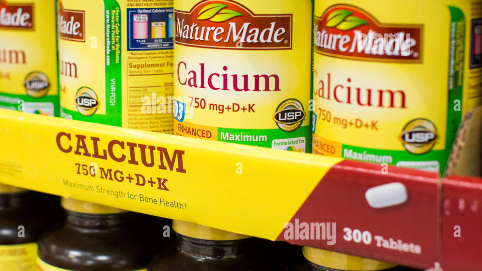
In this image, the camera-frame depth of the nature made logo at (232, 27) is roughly 24.9 inches.
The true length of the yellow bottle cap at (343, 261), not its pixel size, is 2.1 inches.
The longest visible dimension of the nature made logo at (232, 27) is 2.6 inches.
